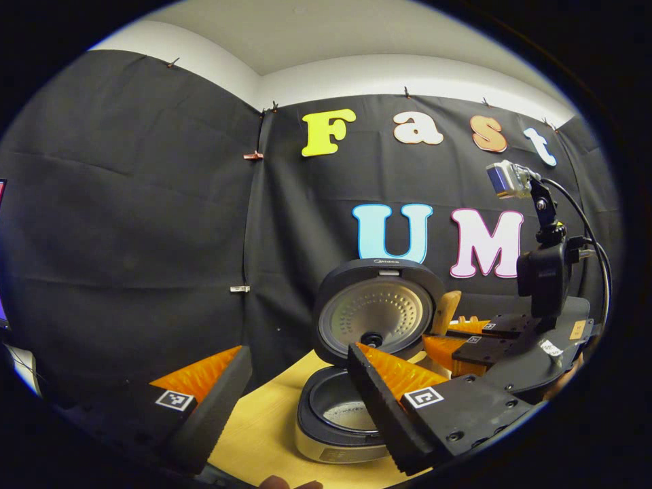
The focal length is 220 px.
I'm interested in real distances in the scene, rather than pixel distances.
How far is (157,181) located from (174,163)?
0.374 feet

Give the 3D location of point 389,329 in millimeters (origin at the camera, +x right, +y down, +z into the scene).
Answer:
(128, 184, 380)

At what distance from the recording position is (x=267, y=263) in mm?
1006

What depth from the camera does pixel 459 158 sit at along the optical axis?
79.4 cm

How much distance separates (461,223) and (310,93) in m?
1.20

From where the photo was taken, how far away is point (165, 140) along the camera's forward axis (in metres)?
0.56

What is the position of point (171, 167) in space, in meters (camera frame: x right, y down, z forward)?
(-0.563, -0.337, 0.613)

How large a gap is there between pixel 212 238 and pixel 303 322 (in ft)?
1.95

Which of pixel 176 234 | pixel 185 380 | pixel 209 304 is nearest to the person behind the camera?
pixel 185 380

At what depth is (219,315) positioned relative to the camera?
2.697 feet

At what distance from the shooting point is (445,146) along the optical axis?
2.689ft

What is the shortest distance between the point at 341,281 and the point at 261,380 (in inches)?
42.10

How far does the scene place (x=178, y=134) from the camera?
0.61 metres

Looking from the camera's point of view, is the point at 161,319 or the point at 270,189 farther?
the point at 270,189

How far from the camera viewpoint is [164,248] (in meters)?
0.61

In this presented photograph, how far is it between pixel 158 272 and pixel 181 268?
0.330 ft

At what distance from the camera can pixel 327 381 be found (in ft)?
1.09

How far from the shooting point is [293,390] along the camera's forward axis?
0.45 metres

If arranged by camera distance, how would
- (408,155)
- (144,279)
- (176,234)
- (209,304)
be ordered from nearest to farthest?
(144,279), (176,234), (209,304), (408,155)

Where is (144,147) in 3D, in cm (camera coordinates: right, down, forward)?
(-61.7, -40.0, 48.8)

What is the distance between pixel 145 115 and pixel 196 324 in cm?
96.9

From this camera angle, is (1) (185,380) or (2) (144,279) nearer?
(1) (185,380)

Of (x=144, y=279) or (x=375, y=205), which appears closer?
(x=144, y=279)
